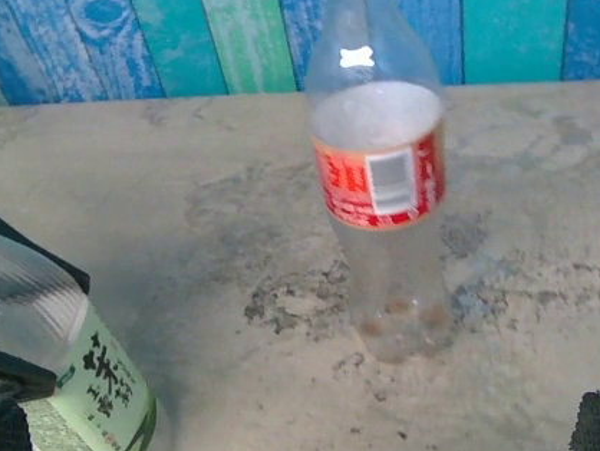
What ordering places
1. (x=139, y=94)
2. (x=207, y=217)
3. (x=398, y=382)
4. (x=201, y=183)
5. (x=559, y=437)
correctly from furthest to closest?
(x=139, y=94) → (x=201, y=183) → (x=207, y=217) → (x=398, y=382) → (x=559, y=437)

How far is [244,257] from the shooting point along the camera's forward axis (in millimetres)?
456

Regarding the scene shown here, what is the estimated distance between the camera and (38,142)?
71.0cm

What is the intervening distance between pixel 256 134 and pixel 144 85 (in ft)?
0.760

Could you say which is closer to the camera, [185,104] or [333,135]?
[333,135]

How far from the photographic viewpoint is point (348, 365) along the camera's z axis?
0.356 meters

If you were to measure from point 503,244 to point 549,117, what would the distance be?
0.172m

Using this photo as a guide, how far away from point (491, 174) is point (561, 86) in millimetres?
152

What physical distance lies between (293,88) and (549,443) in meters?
0.493

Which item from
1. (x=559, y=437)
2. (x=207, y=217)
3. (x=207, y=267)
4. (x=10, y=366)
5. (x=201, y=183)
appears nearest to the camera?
(x=10, y=366)

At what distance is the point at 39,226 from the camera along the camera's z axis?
1.834 ft

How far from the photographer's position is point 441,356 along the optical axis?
347mm

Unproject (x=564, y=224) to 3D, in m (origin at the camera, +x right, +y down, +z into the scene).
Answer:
(0.192, 0.000, 0.408)

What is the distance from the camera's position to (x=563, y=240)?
1.300 feet

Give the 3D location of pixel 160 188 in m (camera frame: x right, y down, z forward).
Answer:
(-0.141, -0.037, 0.564)

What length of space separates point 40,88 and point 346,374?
2.207 ft

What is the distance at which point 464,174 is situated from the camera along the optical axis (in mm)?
475

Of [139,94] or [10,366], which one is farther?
[139,94]

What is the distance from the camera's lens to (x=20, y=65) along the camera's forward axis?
79.0 centimetres

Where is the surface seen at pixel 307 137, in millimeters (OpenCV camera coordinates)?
(8, -90, 576)

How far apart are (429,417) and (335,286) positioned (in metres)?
0.122

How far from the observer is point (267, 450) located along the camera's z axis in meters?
0.324
